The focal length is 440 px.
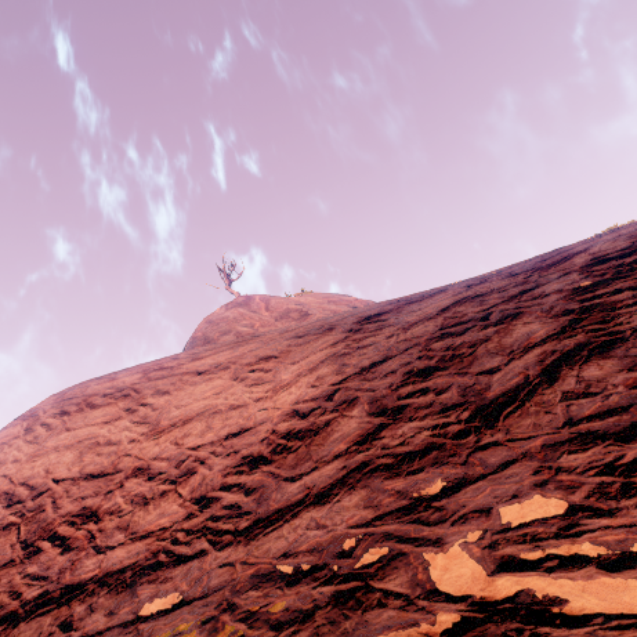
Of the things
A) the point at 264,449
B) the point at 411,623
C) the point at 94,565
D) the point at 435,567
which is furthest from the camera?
the point at 264,449

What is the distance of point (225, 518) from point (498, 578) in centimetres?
392

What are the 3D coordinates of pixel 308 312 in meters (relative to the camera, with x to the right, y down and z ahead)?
(-0.64, -0.15, 27.52)

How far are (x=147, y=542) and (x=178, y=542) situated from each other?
2.14 feet

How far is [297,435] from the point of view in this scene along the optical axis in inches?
276

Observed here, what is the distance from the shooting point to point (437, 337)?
316 inches

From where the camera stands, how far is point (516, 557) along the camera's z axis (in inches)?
107

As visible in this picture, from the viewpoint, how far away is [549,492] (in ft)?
10.9

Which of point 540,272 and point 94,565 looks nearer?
point 94,565

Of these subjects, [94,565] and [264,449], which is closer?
[94,565]

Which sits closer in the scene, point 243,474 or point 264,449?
point 243,474

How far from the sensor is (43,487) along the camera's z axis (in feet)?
27.5

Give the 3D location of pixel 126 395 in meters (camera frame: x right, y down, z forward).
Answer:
(-5.41, 2.24, 12.11)

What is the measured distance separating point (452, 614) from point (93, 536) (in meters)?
5.99

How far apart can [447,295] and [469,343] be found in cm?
361

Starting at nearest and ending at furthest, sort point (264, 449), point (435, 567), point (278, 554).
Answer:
1. point (435, 567)
2. point (278, 554)
3. point (264, 449)

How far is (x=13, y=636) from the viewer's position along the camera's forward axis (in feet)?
15.2

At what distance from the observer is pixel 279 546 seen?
435cm

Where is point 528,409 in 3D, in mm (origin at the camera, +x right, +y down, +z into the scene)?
(2272, 1020, 4770)

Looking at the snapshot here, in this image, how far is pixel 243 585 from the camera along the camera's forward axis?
3.87 m

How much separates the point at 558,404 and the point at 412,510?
1952mm

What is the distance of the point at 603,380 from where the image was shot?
4586 millimetres

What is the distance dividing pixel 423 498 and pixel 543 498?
1097 millimetres
